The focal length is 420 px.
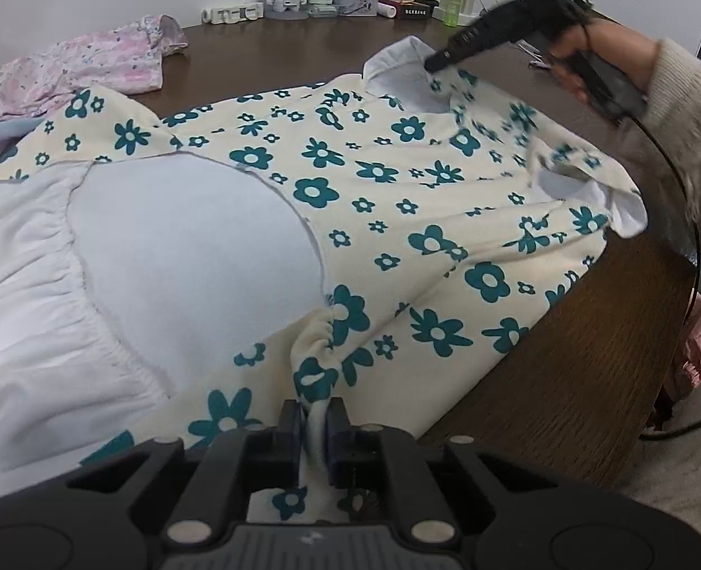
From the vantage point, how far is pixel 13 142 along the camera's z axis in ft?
0.965

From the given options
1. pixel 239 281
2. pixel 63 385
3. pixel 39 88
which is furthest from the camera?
pixel 39 88

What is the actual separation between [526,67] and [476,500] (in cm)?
81.4

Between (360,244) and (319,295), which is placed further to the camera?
(360,244)

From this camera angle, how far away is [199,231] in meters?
0.233

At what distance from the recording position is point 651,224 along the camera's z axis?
348mm

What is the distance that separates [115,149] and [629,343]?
39.7 centimetres

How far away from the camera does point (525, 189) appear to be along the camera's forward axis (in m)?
0.314

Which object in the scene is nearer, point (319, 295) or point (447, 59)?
point (319, 295)

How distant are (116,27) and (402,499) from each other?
74.8cm

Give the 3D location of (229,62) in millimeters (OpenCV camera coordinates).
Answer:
(-143, -280, 450)

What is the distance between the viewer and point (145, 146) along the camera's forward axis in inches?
10.92

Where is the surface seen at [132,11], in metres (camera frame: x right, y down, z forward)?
(-0.341, -0.460, 0.506)

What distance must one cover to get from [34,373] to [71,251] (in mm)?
84

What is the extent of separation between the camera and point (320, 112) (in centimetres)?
33.9

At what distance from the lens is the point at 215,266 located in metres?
0.217

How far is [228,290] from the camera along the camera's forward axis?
20.7 centimetres

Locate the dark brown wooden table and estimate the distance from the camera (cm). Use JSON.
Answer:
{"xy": [290, 48], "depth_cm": 50.5}
